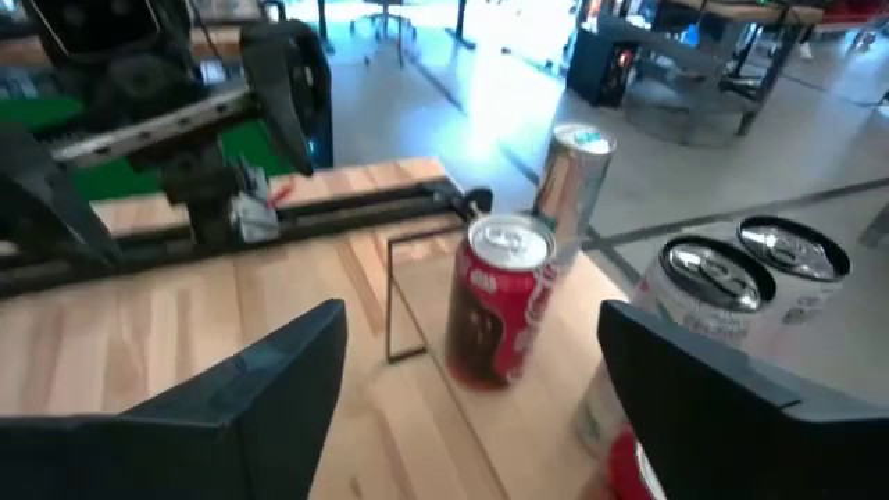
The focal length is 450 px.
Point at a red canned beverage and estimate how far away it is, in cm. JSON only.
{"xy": [504, 270], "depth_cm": 25.9}
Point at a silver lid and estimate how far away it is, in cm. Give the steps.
Pixel: (510, 240)
Edge pixels: (470, 242), (553, 242)
Size in the image = 553 − 470 = 83 px
Actual size ≈ 5.2 cm
Distance from the camera = focal length × actual size ÷ size in the image = 450 × 5.2 ÷ 83 = 28.2 cm
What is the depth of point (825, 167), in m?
2.90
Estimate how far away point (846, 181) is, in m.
2.76
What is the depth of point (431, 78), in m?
3.74
